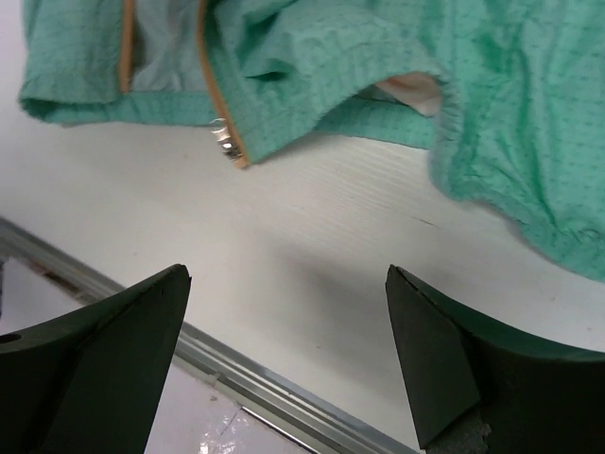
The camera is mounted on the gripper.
[request] Relative to where the hand is now, is the metal zipper slider left or right? Reply in plain English.
[reply] Pretty sure it's left.
[request] How far does the hand need to go straight ahead to be even with the metal zipper slider? No need to be exact. Reply in plain English.
[reply] 0.11 metres in the pointing direction.
